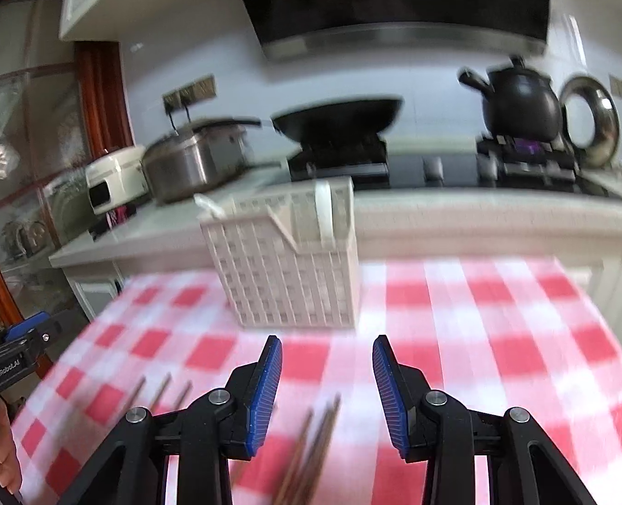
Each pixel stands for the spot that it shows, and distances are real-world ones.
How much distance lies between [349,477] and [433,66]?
101.6 centimetres

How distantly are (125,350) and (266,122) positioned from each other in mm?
851

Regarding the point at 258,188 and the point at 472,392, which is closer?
the point at 472,392

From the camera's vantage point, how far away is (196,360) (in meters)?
0.295

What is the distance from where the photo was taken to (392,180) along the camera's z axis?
1.555 feet

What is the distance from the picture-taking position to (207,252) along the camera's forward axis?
48.5cm

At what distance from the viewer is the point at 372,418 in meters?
0.199

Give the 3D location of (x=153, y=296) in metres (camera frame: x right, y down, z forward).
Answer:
(-0.293, 0.075, 0.464)

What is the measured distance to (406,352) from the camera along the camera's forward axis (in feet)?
0.843

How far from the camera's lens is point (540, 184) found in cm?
38.9

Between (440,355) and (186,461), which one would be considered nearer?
(186,461)

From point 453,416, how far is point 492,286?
0.326m

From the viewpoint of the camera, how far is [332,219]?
32.5 cm

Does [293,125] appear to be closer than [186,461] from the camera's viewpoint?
No

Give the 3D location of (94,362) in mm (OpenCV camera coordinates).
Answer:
(-331, 155, 310)

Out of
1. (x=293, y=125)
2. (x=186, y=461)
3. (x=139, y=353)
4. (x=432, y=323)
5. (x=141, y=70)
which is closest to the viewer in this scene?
(x=186, y=461)

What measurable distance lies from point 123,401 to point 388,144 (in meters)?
0.943

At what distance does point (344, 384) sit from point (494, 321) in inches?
7.23

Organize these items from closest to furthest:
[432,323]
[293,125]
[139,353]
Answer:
[432,323], [139,353], [293,125]

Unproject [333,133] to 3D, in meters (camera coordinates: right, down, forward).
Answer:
(0.045, -0.249, 0.553)

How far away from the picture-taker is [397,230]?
0.375 m

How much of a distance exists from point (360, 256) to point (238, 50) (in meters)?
0.904

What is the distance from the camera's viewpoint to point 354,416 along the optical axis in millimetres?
204
